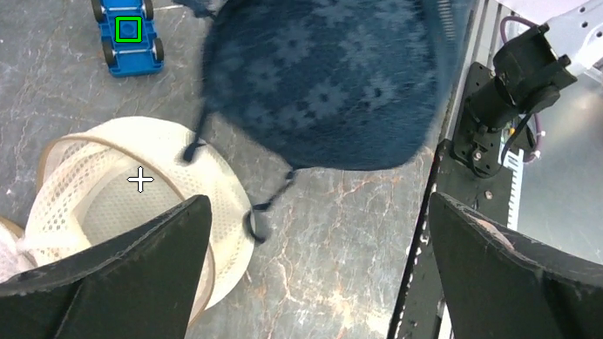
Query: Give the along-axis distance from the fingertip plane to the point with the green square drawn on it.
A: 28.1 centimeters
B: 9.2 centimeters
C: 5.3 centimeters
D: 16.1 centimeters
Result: A
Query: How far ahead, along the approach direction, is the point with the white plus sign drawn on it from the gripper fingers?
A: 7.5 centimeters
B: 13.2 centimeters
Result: B
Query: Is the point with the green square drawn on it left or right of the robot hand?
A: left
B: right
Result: A
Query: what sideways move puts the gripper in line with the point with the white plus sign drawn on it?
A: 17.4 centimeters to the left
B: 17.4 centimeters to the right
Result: A
